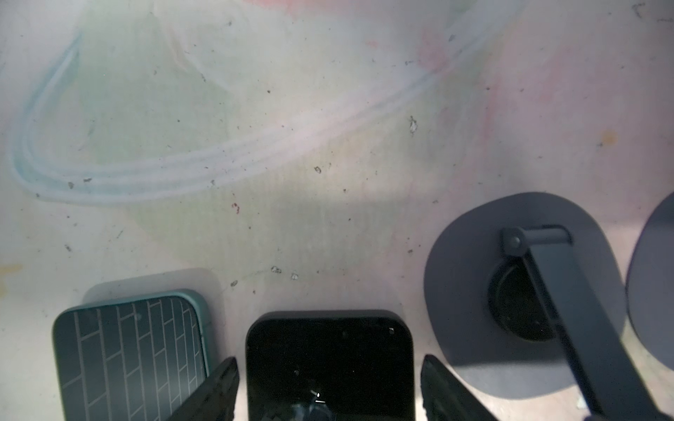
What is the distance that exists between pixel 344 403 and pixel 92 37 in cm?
20.7

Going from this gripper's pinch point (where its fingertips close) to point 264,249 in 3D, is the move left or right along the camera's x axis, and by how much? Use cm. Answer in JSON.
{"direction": "left", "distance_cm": 3.0}

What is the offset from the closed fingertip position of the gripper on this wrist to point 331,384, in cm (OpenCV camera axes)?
(0.2, 1.1, 0.7)

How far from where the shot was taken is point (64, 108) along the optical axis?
0.397 ft

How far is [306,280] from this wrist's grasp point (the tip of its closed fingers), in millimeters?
35

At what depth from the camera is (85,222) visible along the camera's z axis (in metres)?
0.119

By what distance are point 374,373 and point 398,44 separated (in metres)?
0.139

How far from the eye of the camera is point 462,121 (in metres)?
0.109

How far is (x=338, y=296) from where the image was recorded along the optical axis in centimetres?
11.0

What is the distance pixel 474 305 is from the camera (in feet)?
0.347

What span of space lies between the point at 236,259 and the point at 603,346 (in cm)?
13.9

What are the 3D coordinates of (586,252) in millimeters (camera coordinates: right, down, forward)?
(113, 9, 103)

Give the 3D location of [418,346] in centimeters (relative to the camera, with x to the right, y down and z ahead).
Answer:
(4.1, 4.9, 10.8)

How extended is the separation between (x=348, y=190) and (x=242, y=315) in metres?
0.075

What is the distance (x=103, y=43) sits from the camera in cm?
12.0

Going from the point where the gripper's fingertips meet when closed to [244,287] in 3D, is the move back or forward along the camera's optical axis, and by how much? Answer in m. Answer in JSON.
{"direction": "forward", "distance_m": 0.019}

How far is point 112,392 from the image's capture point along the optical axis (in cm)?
10.8

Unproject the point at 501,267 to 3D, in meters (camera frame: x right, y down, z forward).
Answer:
(0.076, 0.015, 0.103)

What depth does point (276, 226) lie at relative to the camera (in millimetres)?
113

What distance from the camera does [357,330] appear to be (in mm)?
100

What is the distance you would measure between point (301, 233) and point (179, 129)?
7.8 cm

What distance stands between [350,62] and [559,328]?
0.131m
